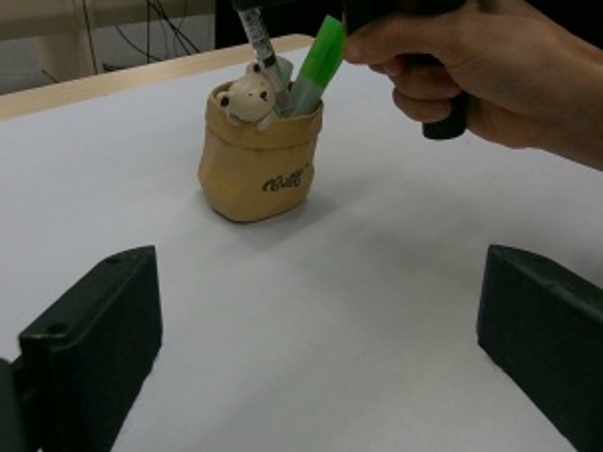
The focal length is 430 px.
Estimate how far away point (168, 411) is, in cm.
20.0
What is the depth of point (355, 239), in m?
0.307
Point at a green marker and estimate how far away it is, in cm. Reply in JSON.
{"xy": [323, 60], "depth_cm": 27.6}
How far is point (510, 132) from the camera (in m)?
0.230
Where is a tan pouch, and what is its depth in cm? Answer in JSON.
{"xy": [255, 166], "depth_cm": 27.5}
